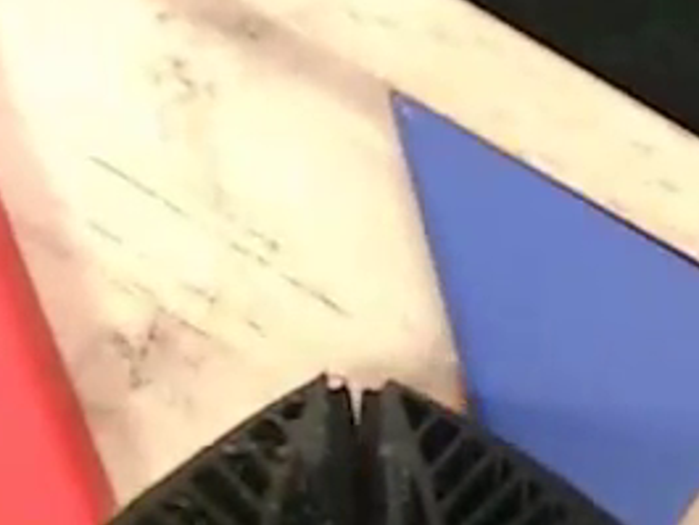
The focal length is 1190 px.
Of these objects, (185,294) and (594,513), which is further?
(185,294)

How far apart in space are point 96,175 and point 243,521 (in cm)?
3.9

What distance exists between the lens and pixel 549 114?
0.390ft

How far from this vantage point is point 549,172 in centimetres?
12.0

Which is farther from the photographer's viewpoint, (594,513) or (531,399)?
(531,399)

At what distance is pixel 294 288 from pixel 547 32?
3.8 cm

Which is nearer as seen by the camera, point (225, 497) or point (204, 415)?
point (225, 497)

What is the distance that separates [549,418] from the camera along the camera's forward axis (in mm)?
128

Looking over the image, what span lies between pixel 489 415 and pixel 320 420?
0.020 metres

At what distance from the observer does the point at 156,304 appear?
12.8 cm

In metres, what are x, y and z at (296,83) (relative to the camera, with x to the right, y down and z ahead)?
(-0.005, -0.018, 0.122)

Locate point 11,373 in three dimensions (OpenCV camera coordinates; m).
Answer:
(-0.034, 0.011, 0.125)

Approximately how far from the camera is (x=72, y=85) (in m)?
0.122

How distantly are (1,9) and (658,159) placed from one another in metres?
0.066

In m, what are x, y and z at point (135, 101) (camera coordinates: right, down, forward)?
(-0.021, -0.016, 0.122)

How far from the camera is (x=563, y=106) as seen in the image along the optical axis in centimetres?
11.9

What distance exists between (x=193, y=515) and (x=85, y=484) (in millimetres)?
26

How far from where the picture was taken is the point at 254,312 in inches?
5.07

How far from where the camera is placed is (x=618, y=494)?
5.12 inches

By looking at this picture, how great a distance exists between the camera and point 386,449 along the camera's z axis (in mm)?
118
